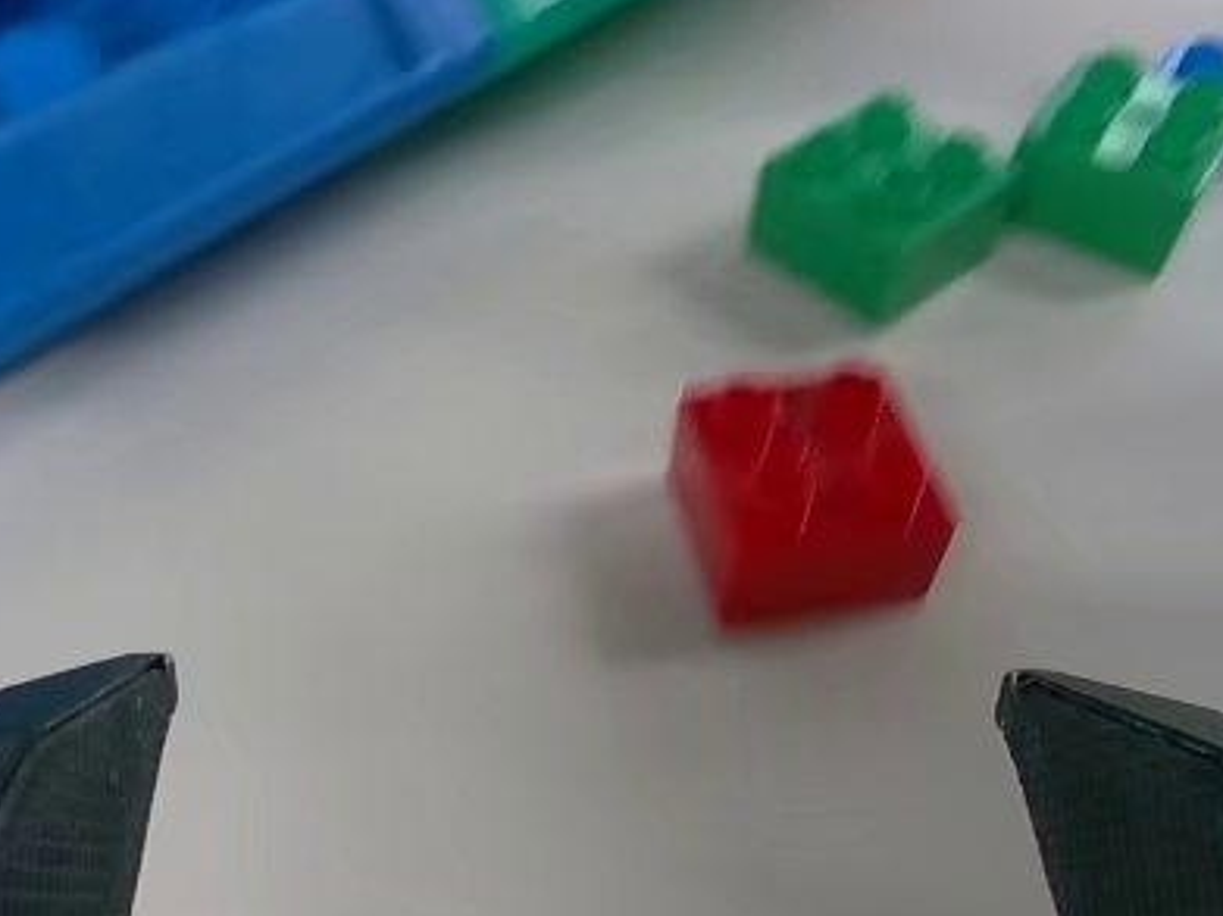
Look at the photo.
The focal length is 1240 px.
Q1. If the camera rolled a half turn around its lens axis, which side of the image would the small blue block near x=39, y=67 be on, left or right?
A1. right

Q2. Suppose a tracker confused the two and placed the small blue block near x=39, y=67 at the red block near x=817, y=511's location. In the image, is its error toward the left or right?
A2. right

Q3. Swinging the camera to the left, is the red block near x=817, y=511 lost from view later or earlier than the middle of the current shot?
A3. earlier

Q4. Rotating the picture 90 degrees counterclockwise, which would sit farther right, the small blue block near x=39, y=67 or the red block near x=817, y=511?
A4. the red block

